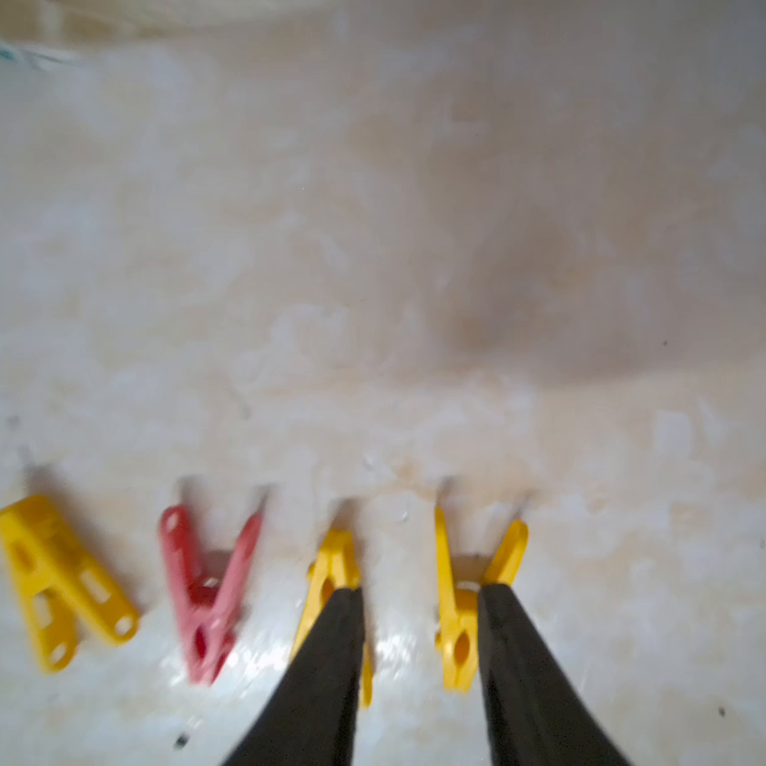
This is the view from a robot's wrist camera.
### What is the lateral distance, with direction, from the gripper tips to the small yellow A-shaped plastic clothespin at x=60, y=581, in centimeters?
11.6 cm to the left.

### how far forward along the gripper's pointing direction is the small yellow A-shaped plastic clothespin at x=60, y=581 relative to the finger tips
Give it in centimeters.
3.4 cm.

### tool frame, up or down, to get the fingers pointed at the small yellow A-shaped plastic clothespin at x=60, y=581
Down.

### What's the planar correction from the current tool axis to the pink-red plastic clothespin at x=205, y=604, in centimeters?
6.9 cm to the left / 3.8 cm down.

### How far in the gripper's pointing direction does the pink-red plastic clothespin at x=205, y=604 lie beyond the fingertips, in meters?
0.032 m.

